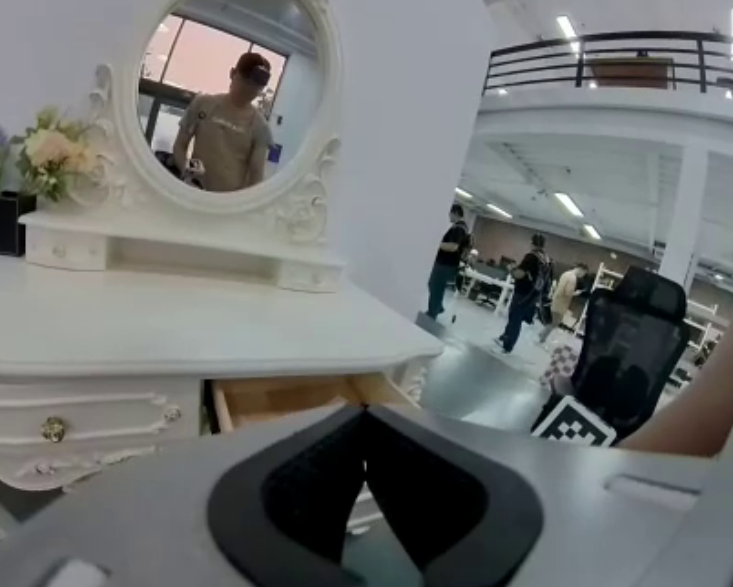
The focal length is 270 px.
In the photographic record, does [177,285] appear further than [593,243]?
No

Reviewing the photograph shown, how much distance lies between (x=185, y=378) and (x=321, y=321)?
29.2cm

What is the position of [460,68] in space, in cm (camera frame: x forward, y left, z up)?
(89.5, -39.3, 92.7)

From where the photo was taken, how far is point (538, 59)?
8.032 ft

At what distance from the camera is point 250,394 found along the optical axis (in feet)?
1.612

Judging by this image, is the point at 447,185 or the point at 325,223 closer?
the point at 325,223

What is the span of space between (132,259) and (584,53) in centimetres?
430.4

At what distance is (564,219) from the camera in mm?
5000

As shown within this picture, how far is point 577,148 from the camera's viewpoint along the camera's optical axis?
106.45 inches

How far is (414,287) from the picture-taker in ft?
3.989

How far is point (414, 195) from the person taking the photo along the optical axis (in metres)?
1.018

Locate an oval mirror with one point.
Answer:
(228,81)

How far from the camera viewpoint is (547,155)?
3396mm

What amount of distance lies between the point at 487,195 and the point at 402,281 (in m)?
5.157

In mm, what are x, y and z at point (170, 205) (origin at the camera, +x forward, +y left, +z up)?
(553, 468, 203)

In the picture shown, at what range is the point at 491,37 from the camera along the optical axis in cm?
93.2

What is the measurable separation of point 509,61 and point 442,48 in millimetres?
3400

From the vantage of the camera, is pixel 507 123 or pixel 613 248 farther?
pixel 613 248
